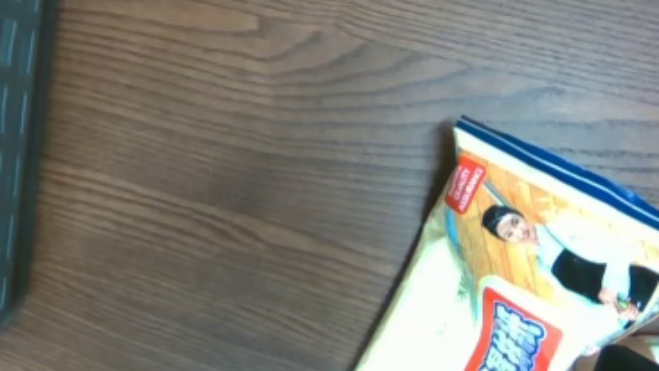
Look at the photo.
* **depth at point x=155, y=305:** 14.4 inches
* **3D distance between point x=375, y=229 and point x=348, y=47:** 4.4 inches
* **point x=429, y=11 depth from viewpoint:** 14.1 inches
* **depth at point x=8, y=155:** 12.4 inches
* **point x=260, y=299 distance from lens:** 14.3 inches
